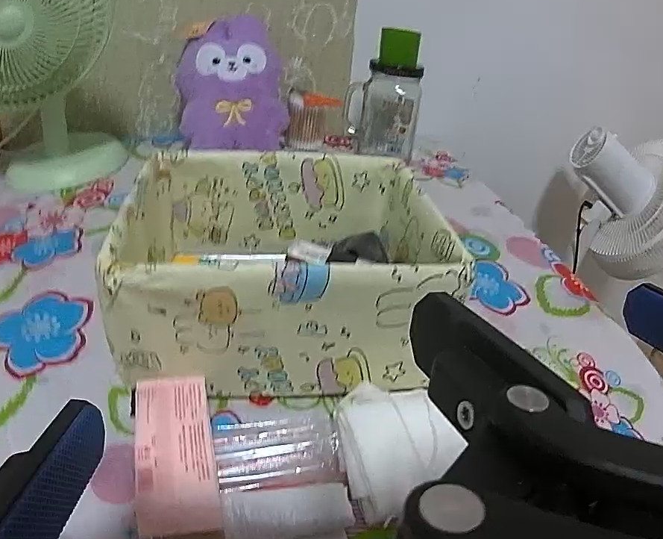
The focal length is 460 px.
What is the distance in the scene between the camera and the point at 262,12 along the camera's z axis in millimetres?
581

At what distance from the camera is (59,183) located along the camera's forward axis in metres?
0.472

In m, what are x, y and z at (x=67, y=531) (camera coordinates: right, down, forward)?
(-0.128, 0.132, 0.173)

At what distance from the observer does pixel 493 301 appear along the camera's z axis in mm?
380

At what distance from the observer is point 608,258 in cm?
71.9

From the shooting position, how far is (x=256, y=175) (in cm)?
33.5

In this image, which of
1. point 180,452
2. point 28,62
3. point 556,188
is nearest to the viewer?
point 180,452

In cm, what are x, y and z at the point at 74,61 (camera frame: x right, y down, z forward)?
(-26.5, -22.1, 39.1)

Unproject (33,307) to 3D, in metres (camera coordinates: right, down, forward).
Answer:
(-0.233, 0.030, 0.304)

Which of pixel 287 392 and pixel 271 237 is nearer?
pixel 287 392

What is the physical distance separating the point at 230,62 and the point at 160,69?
0.456 feet

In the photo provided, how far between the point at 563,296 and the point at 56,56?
1.818 ft

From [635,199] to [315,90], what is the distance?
1.910 ft

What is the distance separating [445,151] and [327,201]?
41.0 cm

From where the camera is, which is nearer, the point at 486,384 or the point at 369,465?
the point at 486,384

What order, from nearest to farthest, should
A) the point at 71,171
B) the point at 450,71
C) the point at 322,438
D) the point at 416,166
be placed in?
the point at 322,438 < the point at 71,171 < the point at 416,166 < the point at 450,71

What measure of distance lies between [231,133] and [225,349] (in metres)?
0.371

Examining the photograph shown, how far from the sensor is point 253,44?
55.2cm

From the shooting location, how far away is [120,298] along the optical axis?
7.90 inches

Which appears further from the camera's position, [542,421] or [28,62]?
[28,62]

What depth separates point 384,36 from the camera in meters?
0.527

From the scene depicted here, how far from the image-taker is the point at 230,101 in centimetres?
52.6

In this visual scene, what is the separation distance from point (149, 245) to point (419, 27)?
0.576m
